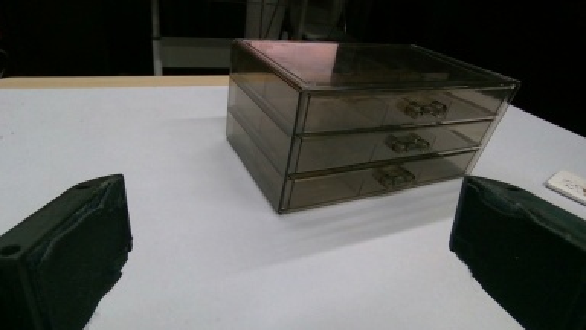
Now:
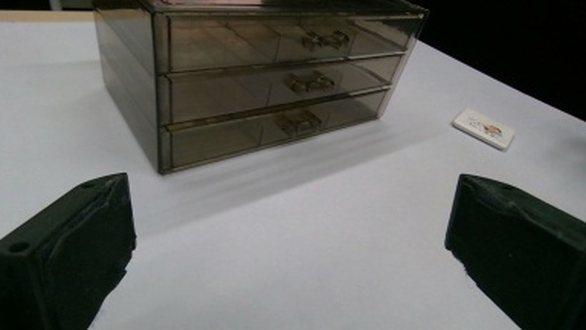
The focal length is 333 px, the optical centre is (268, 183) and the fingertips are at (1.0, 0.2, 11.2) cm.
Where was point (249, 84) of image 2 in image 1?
[358, 144]
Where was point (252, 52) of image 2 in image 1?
[363, 119]
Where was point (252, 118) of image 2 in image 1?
[356, 171]
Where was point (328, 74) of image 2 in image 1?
[424, 136]
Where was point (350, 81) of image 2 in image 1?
[442, 142]
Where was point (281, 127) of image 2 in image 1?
[378, 180]
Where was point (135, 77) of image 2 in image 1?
[262, 134]
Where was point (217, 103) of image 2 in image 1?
[332, 158]
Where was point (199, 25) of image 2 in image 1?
[328, 99]
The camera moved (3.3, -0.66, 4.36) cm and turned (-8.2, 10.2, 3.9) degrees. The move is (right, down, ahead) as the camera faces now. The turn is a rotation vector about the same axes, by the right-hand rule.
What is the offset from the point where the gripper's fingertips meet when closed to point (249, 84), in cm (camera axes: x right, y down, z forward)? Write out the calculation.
In image 1: (358, 144)
Lens distortion: small
Corrected for the turn = (358, 144) rotated by (8.2, -10.2, -3.9) degrees = (294, 92)
Shift in x = 294 - 249 = 45 px
Pixels from centre = 294 - 268 = 26 px
Depth = (focal length * move right - pixels from centre * move ahead) / shift = (333 * 3.3 - 26 * 4.36) / 45 = (1098.9 - 113.36) / 45 = 985.54 / 45 = 21.9 cm
Right of the camera = (x - centre x) * depth / focal length = (249 - 268) * 21.9 / 333 = -1.2 cm
Down from the camera = (y - centre y) * depth / focal length = (84 - 183) * 21.9 / 333 = -6.5 cm
Offset = (right, down, depth) - fingertips = (-1.2, -6.5, 21.9) - (1.0, 0.2, 11.2) = (-2.2, -6.7, 10.7) cm
Between the fingers? no
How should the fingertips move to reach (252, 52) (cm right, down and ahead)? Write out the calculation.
In image 1: (363, 119)
Lens distortion: small
Corrected for the turn = (363, 119) rotated by (8.2, -10.2, -3.9) degrees = (298, 66)
Shift in x = 298 - 252 = 46 px
Pixels from centre = 298 - 268 = 30 px
Depth = (focal length * move right - pixels from centre * move ahead) / shift = (333 * 3.3 - 30 * 4.36) / 46 = (1098.9 - 130.8) / 46 = 968.1 / 46 = 21.0 cm
Right of the camera = (x - centre x) * depth / focal length = (252 - 268) * 21.0 / 333 = -1.0 cm
Down from the camera = (y - centre y) * depth / focal length = (52 - 183) * 21.0 / 333 = -8.3 cm
Offset = (right, down, depth) - fingertips = (-1.0, -8.3, 21.0) - (1.0, 0.2, 11.2) = (-2.0, -8.5, 9.8) cm
Between the fingers? no
